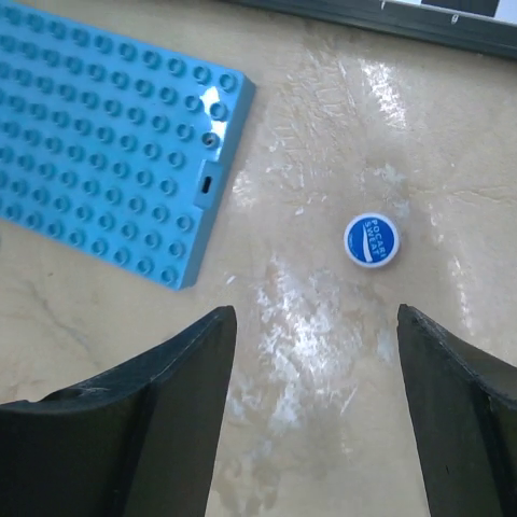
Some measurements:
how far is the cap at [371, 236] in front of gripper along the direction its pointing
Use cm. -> 7.2
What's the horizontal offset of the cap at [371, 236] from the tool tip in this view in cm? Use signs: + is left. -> -2.9
